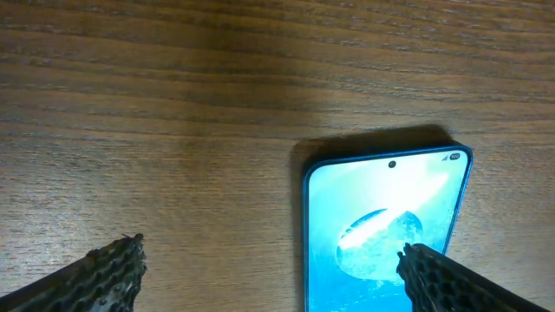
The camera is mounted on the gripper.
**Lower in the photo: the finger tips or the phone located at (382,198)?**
the finger tips

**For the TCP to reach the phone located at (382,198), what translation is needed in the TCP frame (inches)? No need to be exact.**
2 in right / 0 in up / 1 in forward

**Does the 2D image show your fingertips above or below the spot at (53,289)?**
above

